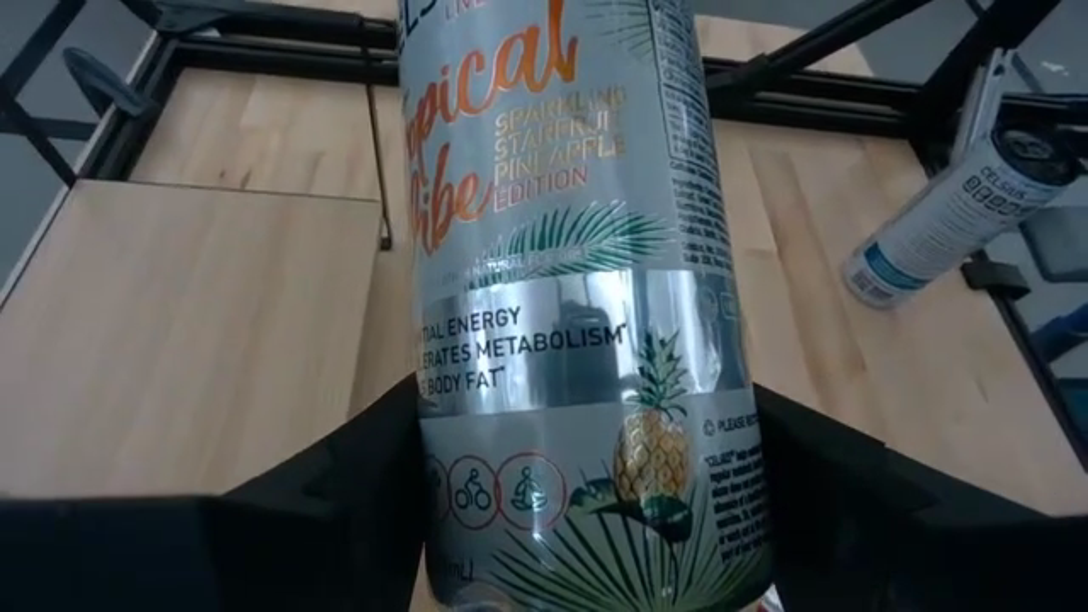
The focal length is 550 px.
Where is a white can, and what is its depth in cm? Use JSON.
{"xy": [1017, 169], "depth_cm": 32.9}
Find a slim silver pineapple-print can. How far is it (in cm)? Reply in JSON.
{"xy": [587, 408], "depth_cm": 7.1}
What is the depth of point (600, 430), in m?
0.071
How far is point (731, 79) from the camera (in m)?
0.523
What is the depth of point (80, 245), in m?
0.330
